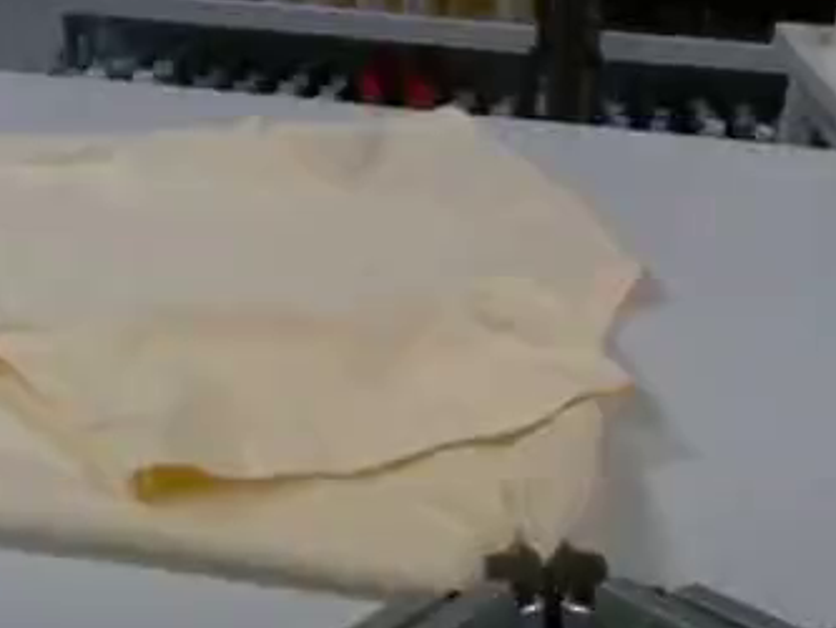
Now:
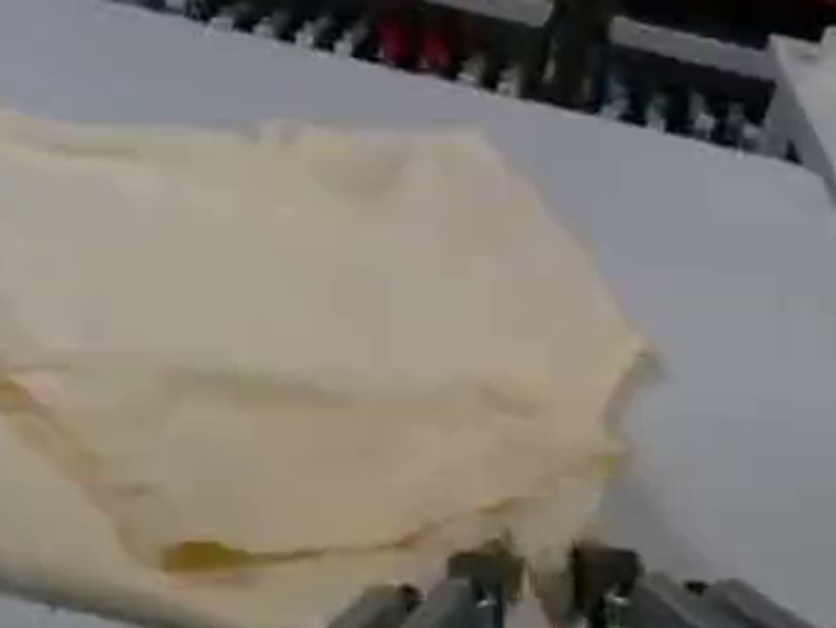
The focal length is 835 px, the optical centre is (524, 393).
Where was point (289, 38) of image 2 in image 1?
[269, 92]
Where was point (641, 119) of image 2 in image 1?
[645, 127]
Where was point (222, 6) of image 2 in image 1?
[194, 77]
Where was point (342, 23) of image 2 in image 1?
[320, 81]
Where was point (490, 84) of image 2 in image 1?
[481, 112]
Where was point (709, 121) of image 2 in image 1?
[717, 125]
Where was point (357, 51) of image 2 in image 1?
[341, 96]
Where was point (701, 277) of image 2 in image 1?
[771, 298]
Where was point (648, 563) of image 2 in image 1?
out of view
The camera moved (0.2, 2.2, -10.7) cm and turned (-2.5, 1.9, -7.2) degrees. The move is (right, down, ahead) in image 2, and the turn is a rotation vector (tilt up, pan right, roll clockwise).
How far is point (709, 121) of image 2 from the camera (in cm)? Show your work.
Same point in image 1: (717, 125)
Lens distortion: small
With the camera's turn undone = (717, 125) rotated by (2.5, -1.9, 7.2) degrees = (725, 112)
Shift in x = 725 - 709 = 16 px
Pixels from centre = 725 - 524 = 201 px
Depth = (focal length * move right - pixels from centre * move ahead) / shift = (835 * 0.2 - 201 * (-10.7)) / 16 = (167 - (-2150.7)) / 16 = 2317.7 / 16 = 144.9 cm
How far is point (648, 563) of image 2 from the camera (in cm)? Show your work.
Same point in image 1: out of view, so can't triangulate
Depth: about 30.1 cm
